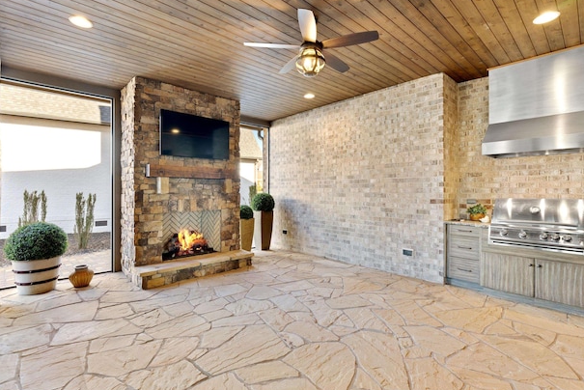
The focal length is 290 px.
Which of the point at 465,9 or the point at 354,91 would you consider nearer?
the point at 465,9

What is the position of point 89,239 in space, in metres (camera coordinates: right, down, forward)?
(-3.87, 0.85, 5.52)

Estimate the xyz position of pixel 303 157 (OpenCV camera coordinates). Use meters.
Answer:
(0.25, -0.81, 6.28)

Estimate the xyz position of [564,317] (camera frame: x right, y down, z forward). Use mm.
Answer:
(2981, 1336, 3169)

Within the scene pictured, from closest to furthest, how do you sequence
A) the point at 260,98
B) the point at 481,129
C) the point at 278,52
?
the point at 278,52
the point at 481,129
the point at 260,98

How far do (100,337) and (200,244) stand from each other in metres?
2.43

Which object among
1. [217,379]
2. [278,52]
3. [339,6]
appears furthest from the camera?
[278,52]

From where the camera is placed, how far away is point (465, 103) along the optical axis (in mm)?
4483

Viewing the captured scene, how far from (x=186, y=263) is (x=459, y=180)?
4.48 m

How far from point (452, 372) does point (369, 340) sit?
69cm

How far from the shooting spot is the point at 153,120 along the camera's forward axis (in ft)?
14.7

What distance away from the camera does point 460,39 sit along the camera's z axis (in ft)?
10.6

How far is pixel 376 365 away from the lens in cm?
229

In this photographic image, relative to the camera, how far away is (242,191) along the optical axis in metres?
7.68

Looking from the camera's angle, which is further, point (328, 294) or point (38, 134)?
point (38, 134)

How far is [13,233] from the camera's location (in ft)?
12.3

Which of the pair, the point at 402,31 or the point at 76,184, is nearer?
the point at 402,31

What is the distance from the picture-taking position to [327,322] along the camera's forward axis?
3006 millimetres

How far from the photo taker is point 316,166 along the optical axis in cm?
602

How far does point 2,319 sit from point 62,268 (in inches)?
75.4

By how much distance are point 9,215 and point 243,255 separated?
150 inches

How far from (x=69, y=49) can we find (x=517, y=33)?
202 inches

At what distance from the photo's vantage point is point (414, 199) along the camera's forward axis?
453cm
